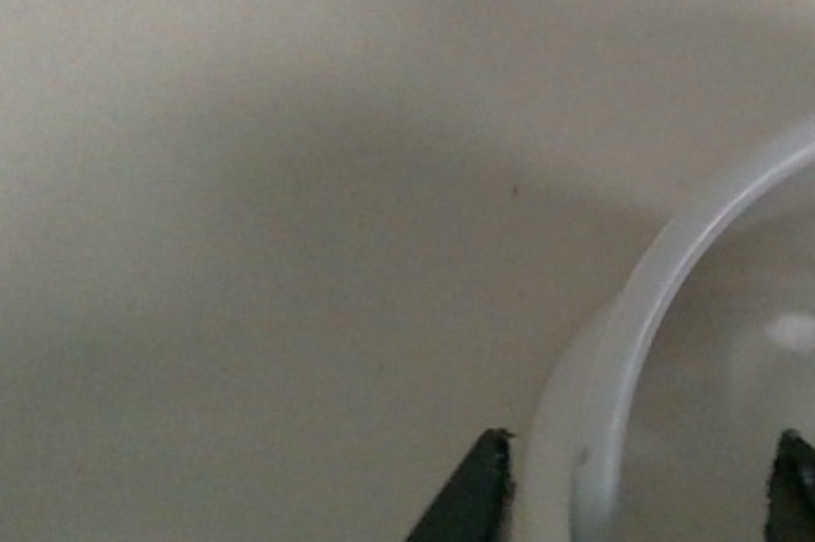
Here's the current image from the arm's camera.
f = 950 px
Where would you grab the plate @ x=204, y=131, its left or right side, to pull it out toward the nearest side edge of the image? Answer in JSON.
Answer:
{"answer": "left"}
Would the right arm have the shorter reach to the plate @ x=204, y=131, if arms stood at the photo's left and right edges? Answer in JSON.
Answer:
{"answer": "no"}
